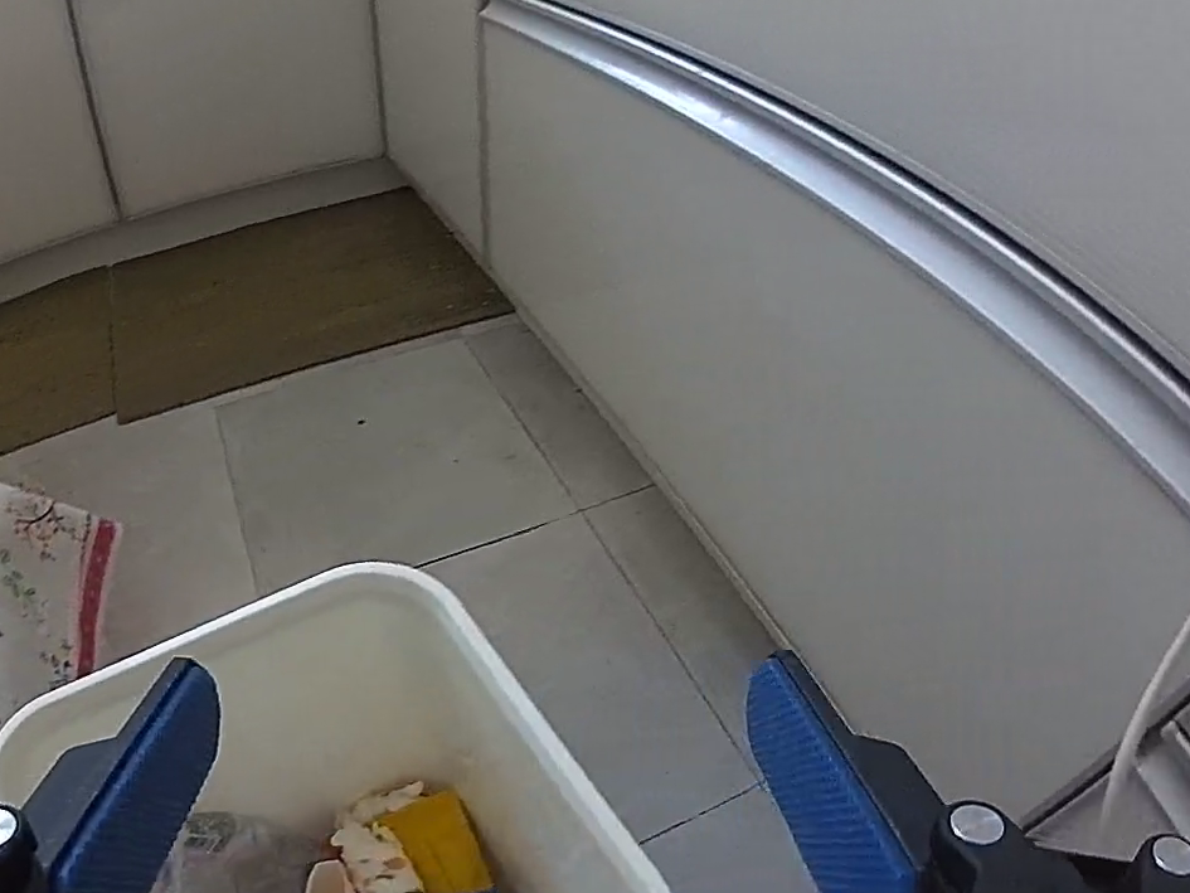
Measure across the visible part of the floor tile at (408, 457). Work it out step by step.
Physical size ≈ 29.2 cm
Opposite edges: (236, 503), (522, 427)
Size in the image = √((522 − 236)² + (503 − 427)²) = 296 px
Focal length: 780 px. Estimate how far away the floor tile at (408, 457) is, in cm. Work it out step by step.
Distance = focal length × physical size ÷ size in the image = 780 × 29.2 ÷ 296 = 76.9 cm
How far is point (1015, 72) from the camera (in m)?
0.214
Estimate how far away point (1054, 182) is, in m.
0.217
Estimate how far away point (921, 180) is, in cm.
28.4
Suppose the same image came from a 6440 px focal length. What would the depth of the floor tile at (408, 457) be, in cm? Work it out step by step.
Distance = focal length × physical size ÷ size in the image = 6440 × 29.2 ÷ 296 = 635.3 cm
